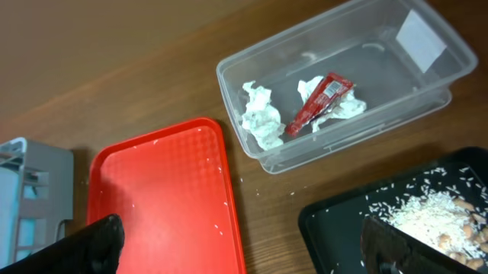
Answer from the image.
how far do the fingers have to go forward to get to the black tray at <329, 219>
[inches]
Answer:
Around 9 inches to go.
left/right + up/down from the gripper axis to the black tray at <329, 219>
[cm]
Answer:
To center the black tray at <329, 219> on the tool axis, the gripper moves 13 centimeters right and 20 centimeters down.
